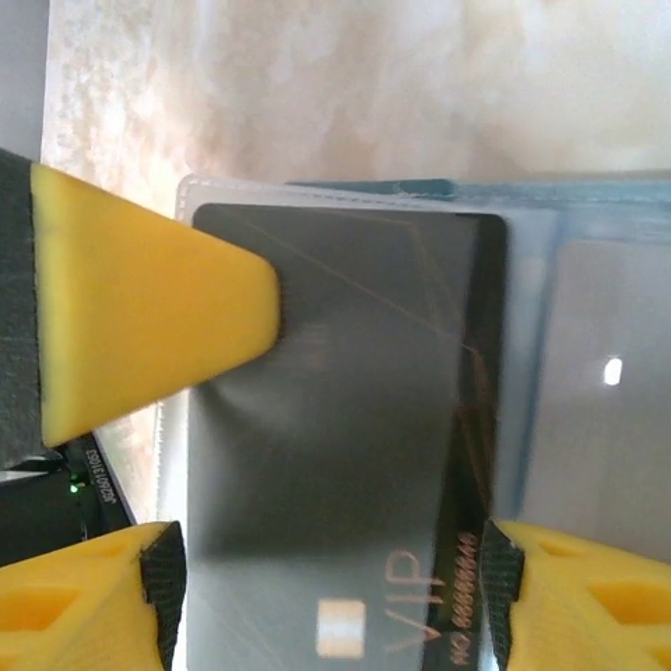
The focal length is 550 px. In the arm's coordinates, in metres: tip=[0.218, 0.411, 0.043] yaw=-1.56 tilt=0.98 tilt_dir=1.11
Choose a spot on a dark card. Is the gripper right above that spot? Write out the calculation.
Dark card: pixel (345, 406)
Going straight down, the gripper lands at: (361, 540)
Error right in the picture ≈ -0.002 m
Error up in the picture ≈ 0.023 m
Picture right, in the arm's axes = (cos(yaw), sin(yaw)) = (cos(-1.56), sin(-1.56)) = (0.011, -1.000)
Picture up, in the arm's axes = (-sin(yaw), cos(yaw)) = (1.000, 0.011)
Move = error right * picture right + error up * picture up = -0.002 * (0.011, -1.000) + 0.023 * (1.000, 0.011) = (0.023, 0.002) m
Goal = tip + move = (0.218, 0.411) + (0.023, 0.002) = (0.241, 0.413) m
Distance to move = sqrt(0.023^2 + 0.002^2) = 0.023 m
Lined up (within 0.02 m)? 0.023 >= 0.02, so no
